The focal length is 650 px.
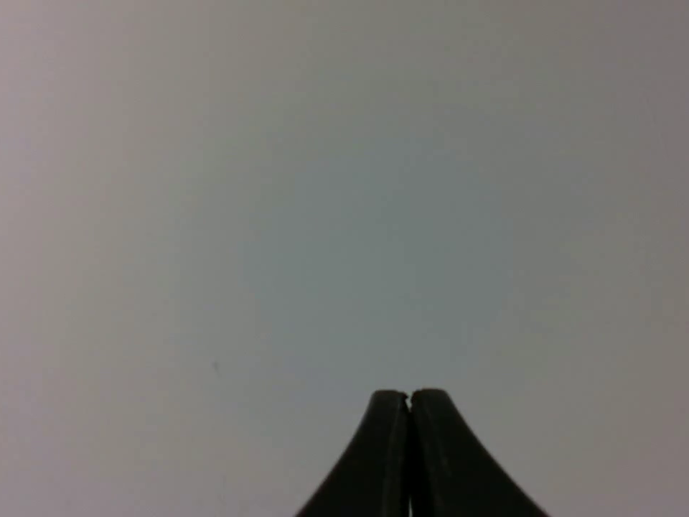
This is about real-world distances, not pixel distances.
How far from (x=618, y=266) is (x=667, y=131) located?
87 mm

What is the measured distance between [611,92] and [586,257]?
0.102m

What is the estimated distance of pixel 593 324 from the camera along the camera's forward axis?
1.270 ft

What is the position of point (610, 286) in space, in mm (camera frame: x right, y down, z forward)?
(162, 17, 387)

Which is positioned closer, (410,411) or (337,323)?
(410,411)

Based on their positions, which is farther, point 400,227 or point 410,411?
point 400,227

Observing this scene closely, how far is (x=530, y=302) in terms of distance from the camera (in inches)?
15.35

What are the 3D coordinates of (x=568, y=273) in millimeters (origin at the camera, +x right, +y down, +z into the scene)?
(136, 9, 389)

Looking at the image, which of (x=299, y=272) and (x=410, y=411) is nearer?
(x=410, y=411)

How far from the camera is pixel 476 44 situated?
15.58 inches

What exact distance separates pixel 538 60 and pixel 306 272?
192 mm

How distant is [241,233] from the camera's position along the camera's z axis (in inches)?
15.77

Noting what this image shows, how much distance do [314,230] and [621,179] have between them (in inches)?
7.48

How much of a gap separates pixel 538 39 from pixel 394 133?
4.14 inches

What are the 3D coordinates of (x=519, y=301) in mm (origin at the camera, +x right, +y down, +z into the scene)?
(106, 26, 390)

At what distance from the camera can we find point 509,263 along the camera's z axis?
1.284ft

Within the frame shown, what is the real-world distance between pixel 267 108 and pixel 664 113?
0.242m

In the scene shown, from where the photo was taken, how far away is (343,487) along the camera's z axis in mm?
82

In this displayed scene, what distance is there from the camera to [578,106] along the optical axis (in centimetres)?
39.1

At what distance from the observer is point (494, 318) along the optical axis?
391 mm

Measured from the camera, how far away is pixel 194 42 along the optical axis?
0.402m
